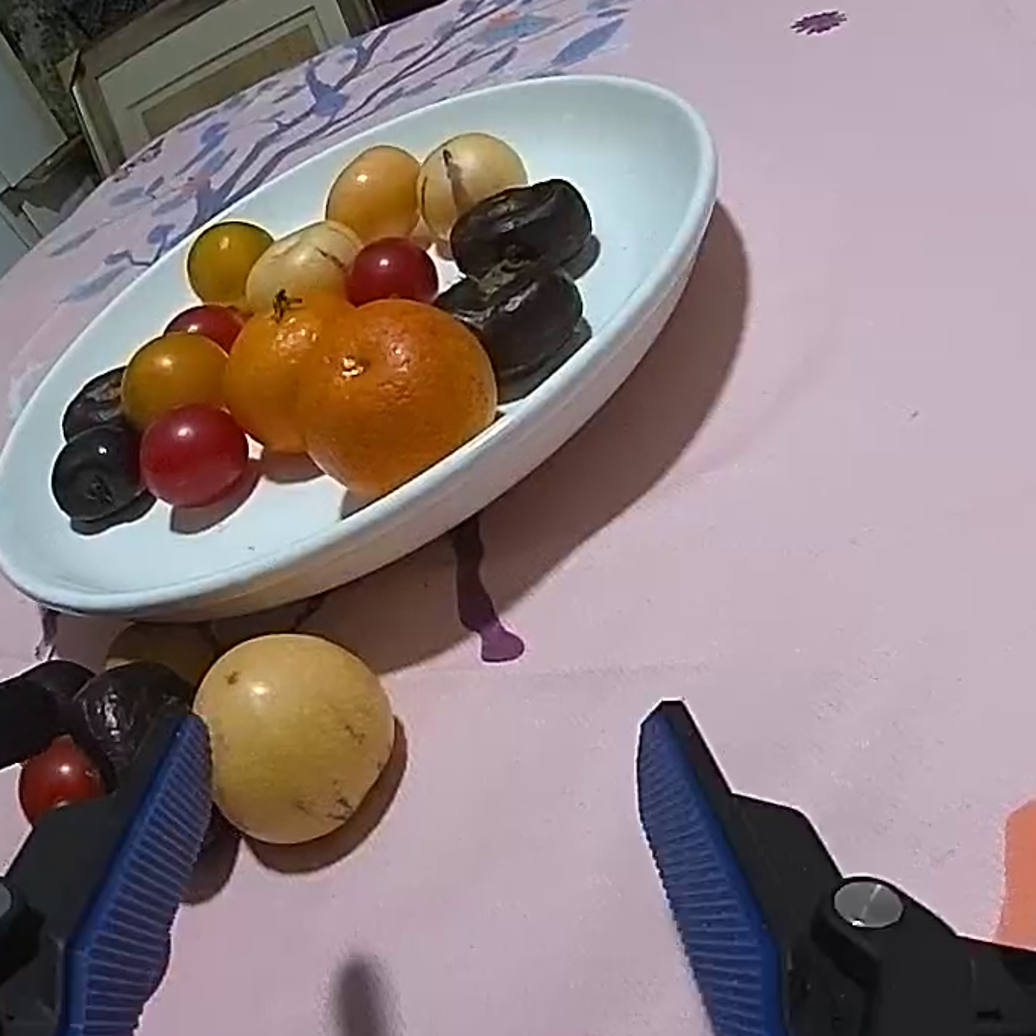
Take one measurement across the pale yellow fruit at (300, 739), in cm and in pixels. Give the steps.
Physical size ≈ 4.1 cm
Endpoints: (275, 635), (325, 841)
Apparent size = √((325 - 275)² + (841 - 635)²) = 212 px
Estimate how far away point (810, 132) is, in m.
0.288
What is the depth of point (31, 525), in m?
0.280
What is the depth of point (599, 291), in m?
0.256
